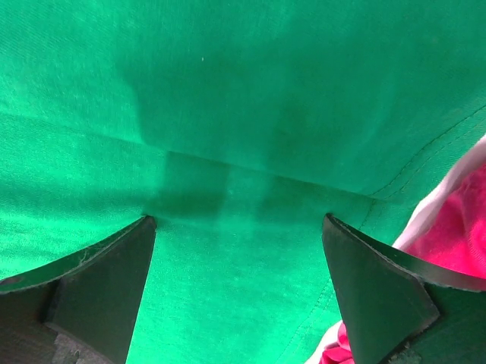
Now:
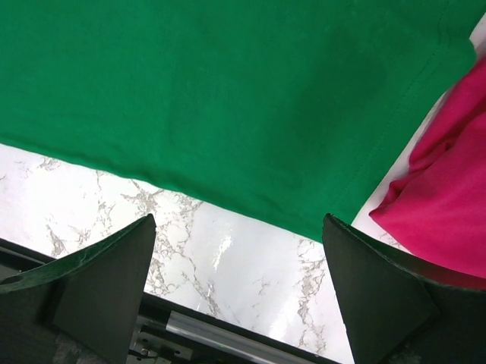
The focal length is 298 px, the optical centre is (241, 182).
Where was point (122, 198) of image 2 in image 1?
out of view
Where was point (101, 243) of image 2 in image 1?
on the gripper
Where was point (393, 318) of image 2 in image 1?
on the gripper
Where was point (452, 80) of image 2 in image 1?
hidden
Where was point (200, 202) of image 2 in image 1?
out of view
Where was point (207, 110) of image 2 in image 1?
hidden
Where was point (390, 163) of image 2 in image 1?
[319, 336]
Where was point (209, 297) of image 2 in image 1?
out of view
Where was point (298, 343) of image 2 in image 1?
out of view
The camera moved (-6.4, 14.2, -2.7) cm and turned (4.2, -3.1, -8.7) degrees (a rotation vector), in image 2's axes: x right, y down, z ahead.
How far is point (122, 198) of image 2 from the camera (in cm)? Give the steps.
Same point in image 1: out of view, so can't triangulate
Estimated depth ≈ 26.8 cm
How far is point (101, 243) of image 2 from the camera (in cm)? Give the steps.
Same point in image 1: it moves with the camera, so can't triangulate
Estimated depth ≈ 10.9 cm
